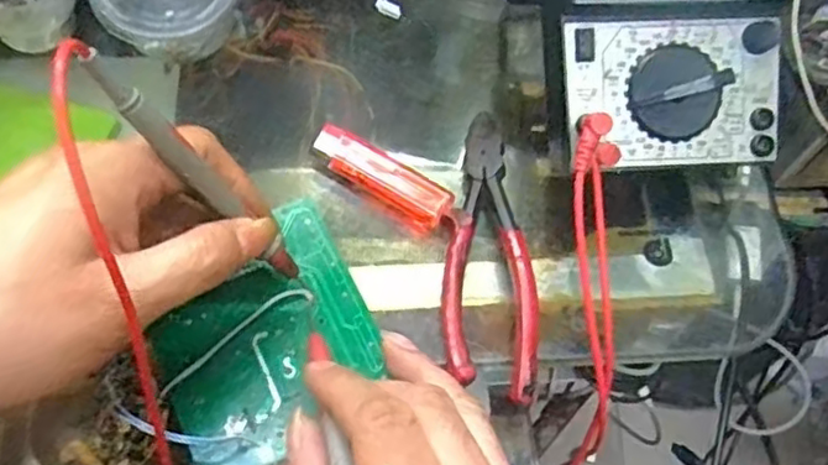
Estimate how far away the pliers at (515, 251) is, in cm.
37.4
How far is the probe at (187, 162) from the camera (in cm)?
28.9
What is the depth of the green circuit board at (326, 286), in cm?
35.5
